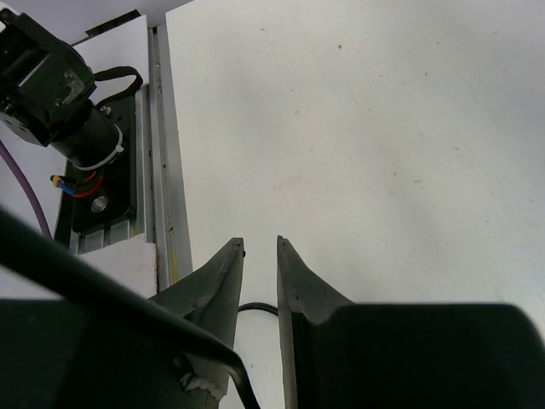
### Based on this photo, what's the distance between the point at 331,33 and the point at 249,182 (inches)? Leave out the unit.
8.7

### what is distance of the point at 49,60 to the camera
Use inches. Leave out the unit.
10.8

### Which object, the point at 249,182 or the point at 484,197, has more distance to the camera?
point at 249,182

